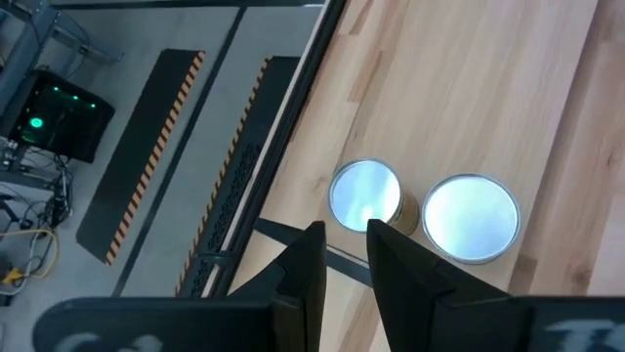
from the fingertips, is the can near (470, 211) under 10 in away yes
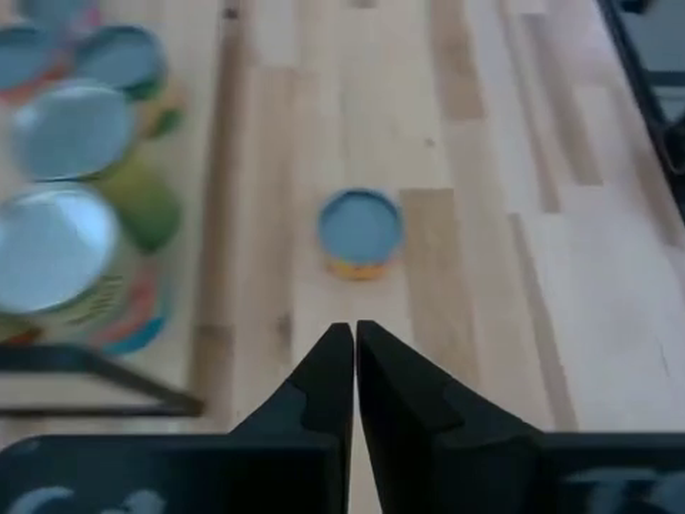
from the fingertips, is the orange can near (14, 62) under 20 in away yes
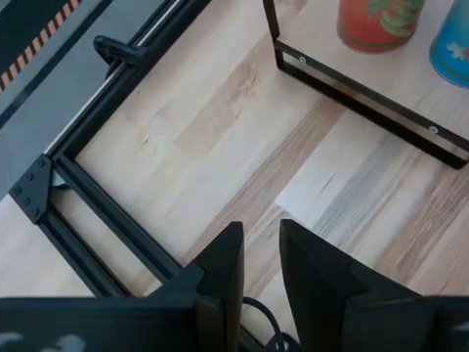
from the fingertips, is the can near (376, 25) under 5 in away no
